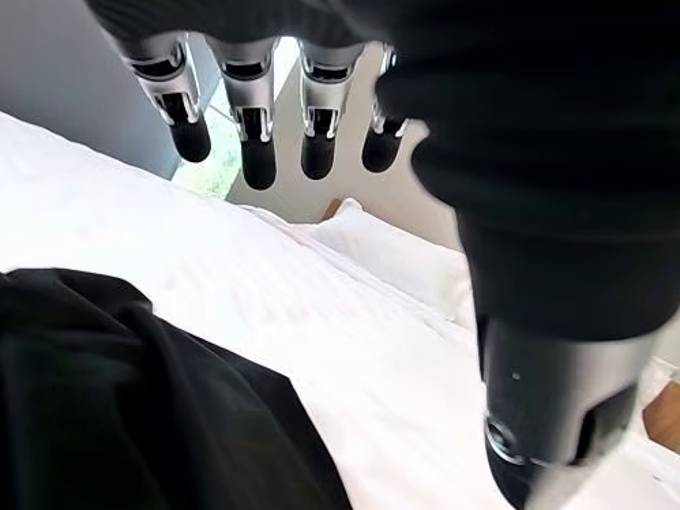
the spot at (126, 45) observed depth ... 11.6 centimetres
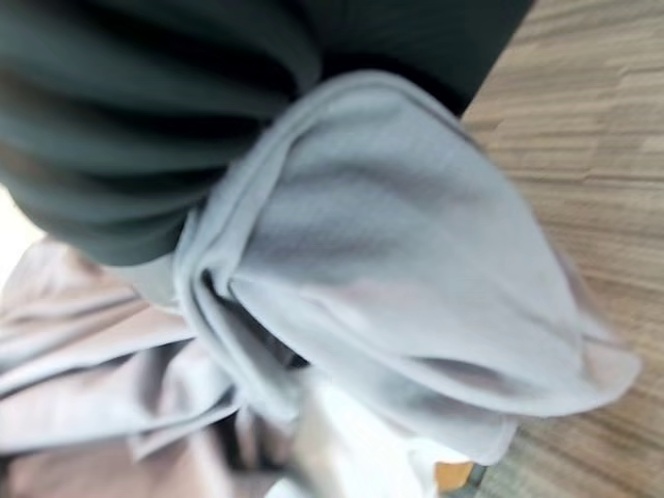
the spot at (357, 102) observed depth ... 6.8 centimetres
